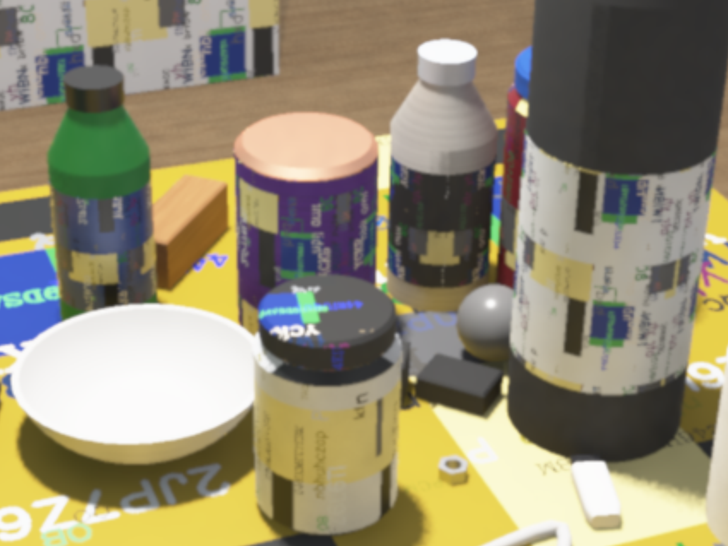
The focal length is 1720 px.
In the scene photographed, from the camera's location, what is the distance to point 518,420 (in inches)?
33.13

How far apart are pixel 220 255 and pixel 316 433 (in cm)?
27.5

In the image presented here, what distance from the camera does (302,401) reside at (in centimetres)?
73.1

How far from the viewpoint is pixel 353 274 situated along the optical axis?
34.77 inches

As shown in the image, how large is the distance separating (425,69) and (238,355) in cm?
17.8

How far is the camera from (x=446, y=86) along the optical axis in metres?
0.893

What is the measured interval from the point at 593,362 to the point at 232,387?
0.596 ft

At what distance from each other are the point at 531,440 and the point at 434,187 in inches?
5.97

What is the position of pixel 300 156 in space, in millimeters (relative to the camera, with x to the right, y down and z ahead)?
(-32, -58, 858)

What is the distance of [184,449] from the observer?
791 mm

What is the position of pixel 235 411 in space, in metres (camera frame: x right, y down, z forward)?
(-0.060, 0.064, 0.798)

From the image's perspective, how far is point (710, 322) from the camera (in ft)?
3.078

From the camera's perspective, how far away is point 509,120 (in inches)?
35.34

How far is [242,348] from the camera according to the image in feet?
2.810
